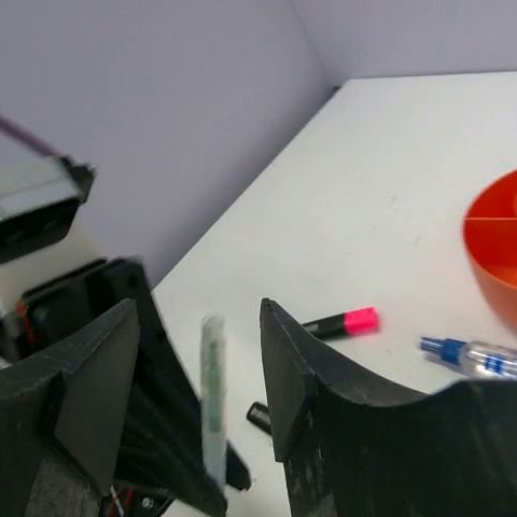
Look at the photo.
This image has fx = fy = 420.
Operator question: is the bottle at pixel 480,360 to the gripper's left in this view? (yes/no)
no
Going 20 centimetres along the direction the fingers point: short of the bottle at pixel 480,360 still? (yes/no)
no
